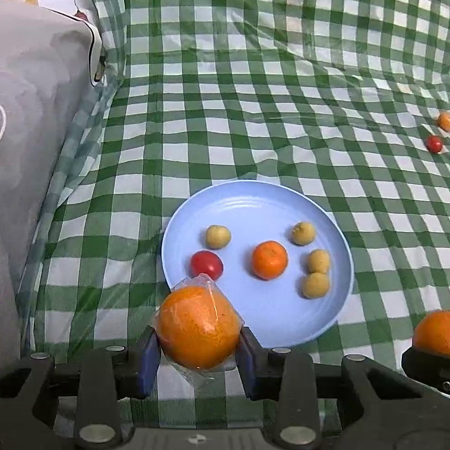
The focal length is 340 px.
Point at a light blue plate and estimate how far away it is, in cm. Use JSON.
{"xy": [258, 211], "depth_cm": 37.8}
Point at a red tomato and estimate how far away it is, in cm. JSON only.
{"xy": [207, 262], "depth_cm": 32.0}
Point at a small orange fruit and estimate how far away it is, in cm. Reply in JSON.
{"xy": [442, 333], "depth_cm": 14.1}
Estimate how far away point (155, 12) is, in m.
0.495
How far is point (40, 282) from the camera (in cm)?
30.7
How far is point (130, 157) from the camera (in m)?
0.418
